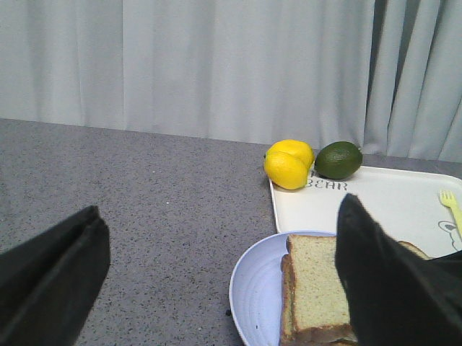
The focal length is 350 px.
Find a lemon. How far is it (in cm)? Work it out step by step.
Position in the image: (284, 169)
Endpoints: (265, 160), (306, 180)
Apparent span = sqrt((306 - 265)**2 + (180 - 160)**2) = 46 px
Real span ~ 7.4 cm
Depth = focal length * real span / apparent span = 350 * 7.4 / 46 = 56.3 cm
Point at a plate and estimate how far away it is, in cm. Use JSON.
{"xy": [255, 284], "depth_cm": 38.5}
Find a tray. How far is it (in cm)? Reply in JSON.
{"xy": [400, 198], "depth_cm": 61.9}
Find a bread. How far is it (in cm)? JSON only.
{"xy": [315, 317], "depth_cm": 31.8}
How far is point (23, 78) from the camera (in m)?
0.735
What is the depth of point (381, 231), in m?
0.087
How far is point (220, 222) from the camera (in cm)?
50.1
